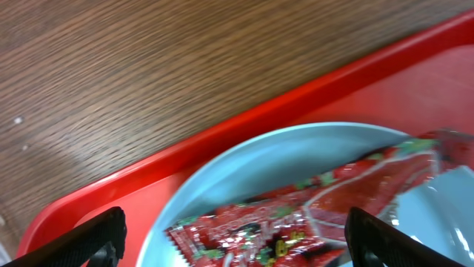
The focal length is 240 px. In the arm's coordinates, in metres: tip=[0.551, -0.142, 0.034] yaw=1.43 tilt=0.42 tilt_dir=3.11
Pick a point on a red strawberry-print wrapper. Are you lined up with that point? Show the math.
Red strawberry-print wrapper: at (277, 230)
Where the gripper would land: (238, 197)
Gap right in the image ~ 0.019 m
Gap up in the image ~ -0.014 m
Image right, in the arm's axes = (cos(yaw), sin(yaw)) = (cos(1.43), sin(1.43)) = (0.140, 0.990)
Image up, in the arm's axes = (-sin(yaw), cos(yaw)) = (-0.990, 0.140)
Move = gap right * image right + gap up * image up = 0.019 * (0.140, 0.990) + (-0.014) * (-0.990, 0.140) = (0.017, 0.017) m
New position = tip + move = (0.551, -0.142) + (0.017, 0.017) = (0.568, -0.125) m
Length of the move = sqrt(0.017**2 + 0.017**2) = 0.024 m
Lined up (within 0.02 m)? 0.024 >= 0.02, so no
